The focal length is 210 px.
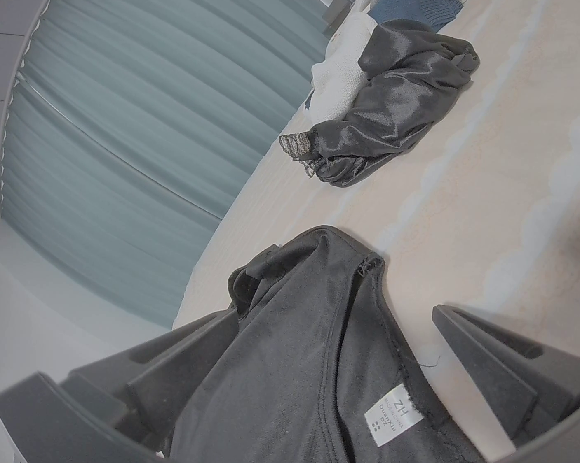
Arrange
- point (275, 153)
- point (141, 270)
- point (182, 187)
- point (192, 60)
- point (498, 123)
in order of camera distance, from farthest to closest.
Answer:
point (141, 270) > point (182, 187) > point (192, 60) > point (275, 153) > point (498, 123)

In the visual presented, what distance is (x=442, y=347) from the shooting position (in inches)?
3.03

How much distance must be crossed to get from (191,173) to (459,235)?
167.4cm

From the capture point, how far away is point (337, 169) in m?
0.210

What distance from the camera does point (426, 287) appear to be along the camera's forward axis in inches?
3.83

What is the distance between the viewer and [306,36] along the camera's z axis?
3.598 ft

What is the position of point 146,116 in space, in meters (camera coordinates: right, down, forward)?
(-1.029, -0.750, 1.242)

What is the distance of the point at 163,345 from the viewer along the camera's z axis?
0.066 meters

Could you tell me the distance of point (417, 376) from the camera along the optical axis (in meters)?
0.079

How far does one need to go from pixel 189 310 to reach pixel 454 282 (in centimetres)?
90.1

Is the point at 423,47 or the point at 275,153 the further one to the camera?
the point at 275,153

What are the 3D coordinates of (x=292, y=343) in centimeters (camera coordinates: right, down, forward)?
(0.0, 8.4, 15.3)

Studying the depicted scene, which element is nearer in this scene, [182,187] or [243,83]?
[243,83]

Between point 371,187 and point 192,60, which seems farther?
point 192,60

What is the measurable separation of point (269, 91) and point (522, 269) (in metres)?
1.552

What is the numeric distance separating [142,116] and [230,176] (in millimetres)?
778

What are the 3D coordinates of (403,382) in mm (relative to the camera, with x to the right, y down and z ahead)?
(51, 75, 83)

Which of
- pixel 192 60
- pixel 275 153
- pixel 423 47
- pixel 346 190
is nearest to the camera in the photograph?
pixel 423 47

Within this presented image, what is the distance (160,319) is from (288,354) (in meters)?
2.680

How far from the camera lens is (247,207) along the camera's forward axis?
27.06 inches

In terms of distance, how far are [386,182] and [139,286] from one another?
8.113ft

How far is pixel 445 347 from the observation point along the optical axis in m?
0.076

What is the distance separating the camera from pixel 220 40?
1.047m
